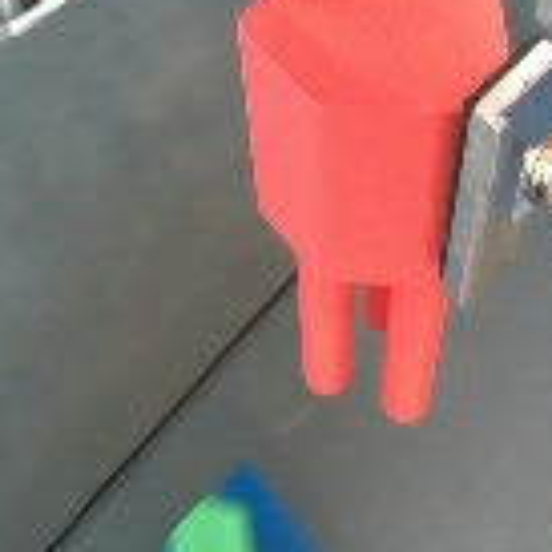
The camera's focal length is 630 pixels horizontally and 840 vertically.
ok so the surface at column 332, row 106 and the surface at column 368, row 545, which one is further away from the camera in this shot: The surface at column 368, row 545 is the farther one.
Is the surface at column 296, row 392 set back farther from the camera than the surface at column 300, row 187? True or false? True
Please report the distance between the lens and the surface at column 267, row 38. Depth: 0.135 m.
